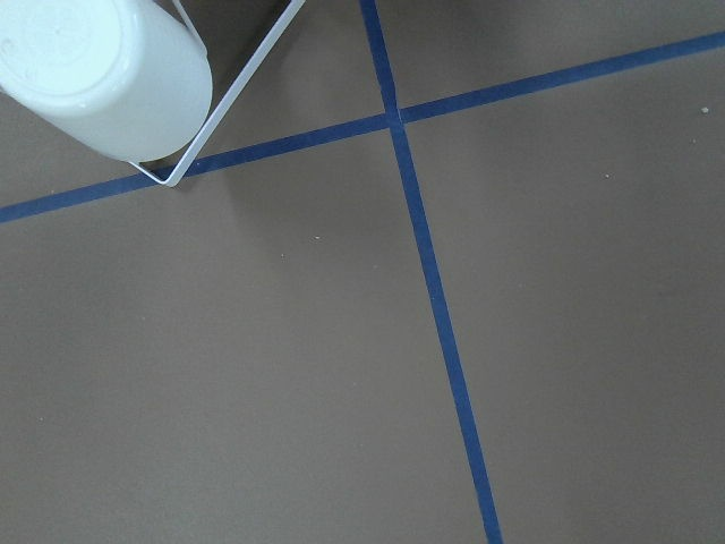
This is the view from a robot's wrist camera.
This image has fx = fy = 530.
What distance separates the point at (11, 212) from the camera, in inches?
13.8 inches
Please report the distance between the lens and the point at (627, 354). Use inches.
13.7 inches
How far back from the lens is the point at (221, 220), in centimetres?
34.8 centimetres
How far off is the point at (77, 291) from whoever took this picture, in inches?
13.8 inches
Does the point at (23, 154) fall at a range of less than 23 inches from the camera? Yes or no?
yes
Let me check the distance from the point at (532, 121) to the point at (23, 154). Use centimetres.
33.7 centimetres
